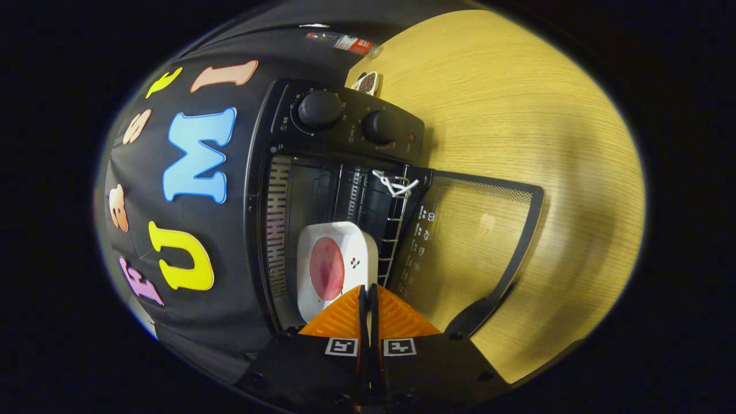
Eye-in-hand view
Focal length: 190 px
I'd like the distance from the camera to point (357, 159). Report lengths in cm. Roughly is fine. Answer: 17cm
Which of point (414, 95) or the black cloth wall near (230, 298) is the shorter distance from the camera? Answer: Point (414, 95)
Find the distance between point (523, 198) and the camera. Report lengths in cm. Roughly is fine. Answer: 12cm
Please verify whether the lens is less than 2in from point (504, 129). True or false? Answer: False
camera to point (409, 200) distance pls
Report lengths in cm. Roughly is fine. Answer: 19cm
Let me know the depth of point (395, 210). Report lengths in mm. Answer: 187mm
